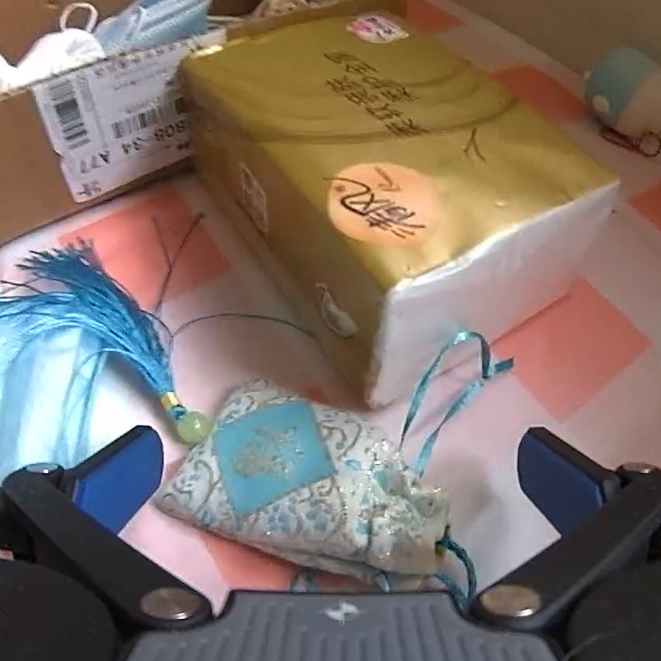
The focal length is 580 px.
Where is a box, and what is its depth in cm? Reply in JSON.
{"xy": [410, 203], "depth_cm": 14.8}
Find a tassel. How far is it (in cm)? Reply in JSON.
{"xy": [69, 291], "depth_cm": 17.3}
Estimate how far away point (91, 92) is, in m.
0.19
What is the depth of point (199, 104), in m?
0.20
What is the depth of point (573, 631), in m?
0.05
